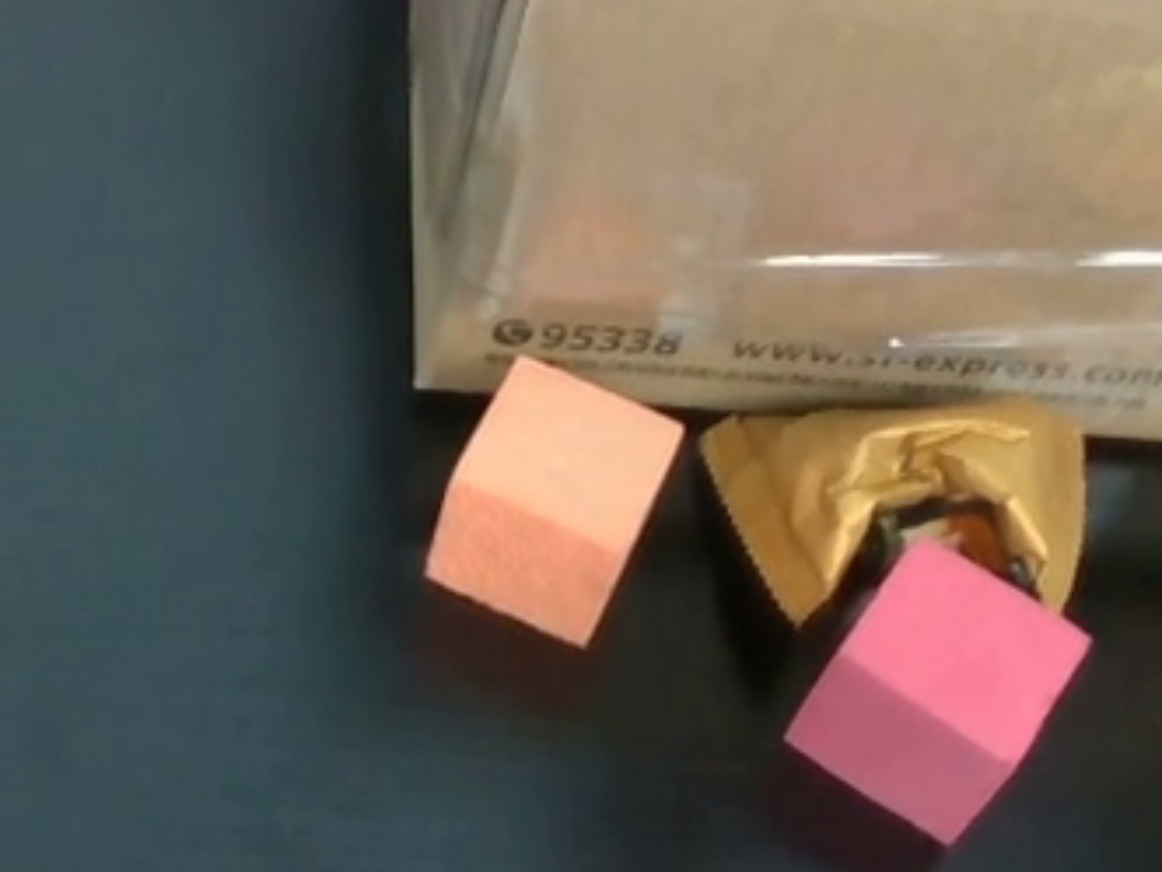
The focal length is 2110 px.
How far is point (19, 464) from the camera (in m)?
0.463
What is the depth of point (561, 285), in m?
0.448
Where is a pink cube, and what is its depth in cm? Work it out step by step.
Pixel: (936, 695)
Edge pixels: (869, 799), (1008, 585)
Size in pixels = √((1008 − 869)² + (799 − 585)²) = 255 px
Real size ≈ 5.2 cm
Distance = focal length × real size ÷ size in pixels = 2110 × 5.2 ÷ 255 = 43.0 cm
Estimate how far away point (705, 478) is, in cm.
48.7
